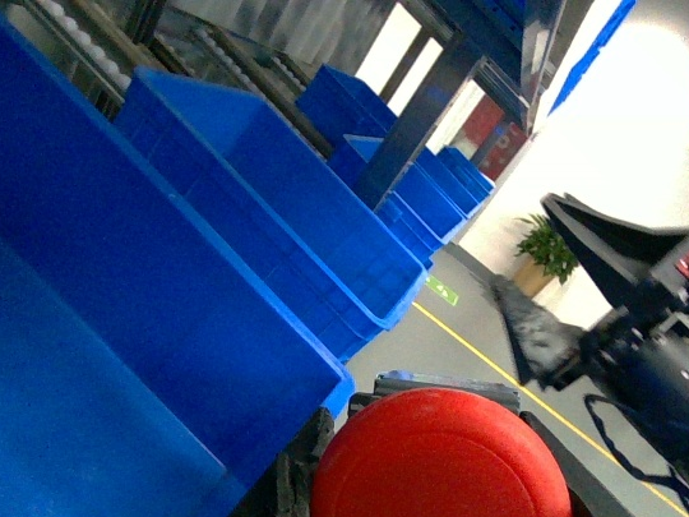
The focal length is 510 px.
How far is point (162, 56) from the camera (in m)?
1.145
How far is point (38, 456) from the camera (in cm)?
39.3
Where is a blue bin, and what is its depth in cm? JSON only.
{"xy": [343, 243], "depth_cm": 90.9}
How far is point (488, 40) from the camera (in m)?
0.745
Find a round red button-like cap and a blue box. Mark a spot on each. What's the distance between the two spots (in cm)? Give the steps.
Round red button-like cap: pixel (443, 511), depth ≈ 6.9 cm
Blue box: pixel (202, 309), depth ≈ 46.5 cm
Offset across the image ≈ 17.1 cm
Depth offset = 46.5 - 6.9 = 39.6 cm
Straight-line distance = √(offset across the image² + depth offset²) = √(17.1² + 39.6²) = 43.1 cm
